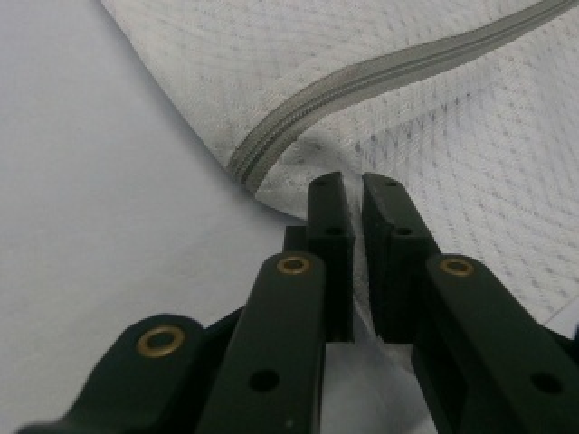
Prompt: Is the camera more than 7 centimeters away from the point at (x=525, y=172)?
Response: yes

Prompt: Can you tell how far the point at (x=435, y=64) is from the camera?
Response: about 13.4 centimeters

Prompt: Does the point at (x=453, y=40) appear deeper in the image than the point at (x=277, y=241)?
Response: yes

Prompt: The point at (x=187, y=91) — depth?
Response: about 12.0 centimeters

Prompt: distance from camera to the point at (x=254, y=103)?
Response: about 11.5 centimeters

